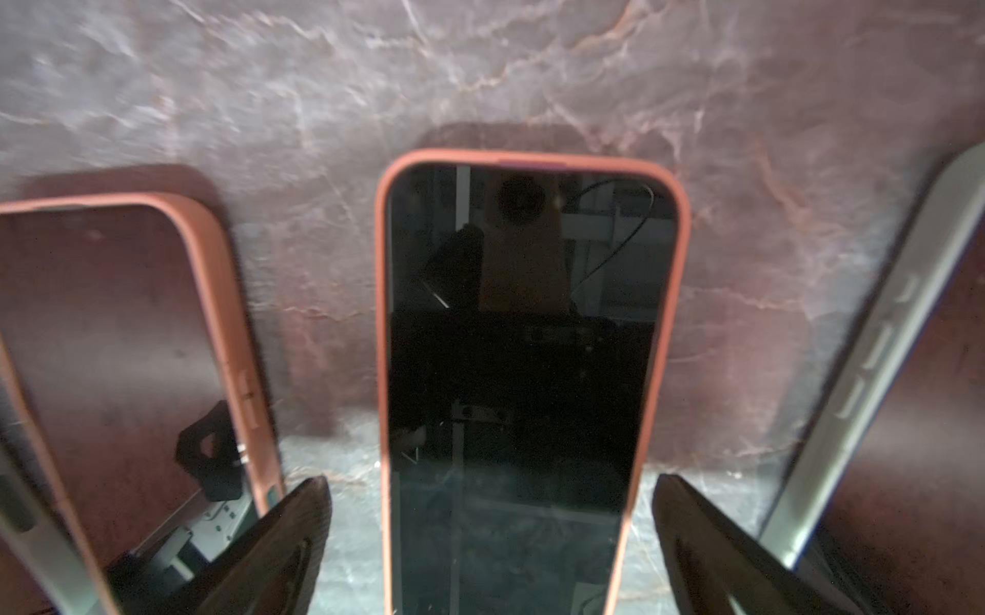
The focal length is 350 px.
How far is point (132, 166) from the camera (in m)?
0.10
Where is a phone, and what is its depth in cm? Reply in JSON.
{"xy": [531, 250], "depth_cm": 8.9}
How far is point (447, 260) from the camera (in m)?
0.09
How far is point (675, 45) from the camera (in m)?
0.08
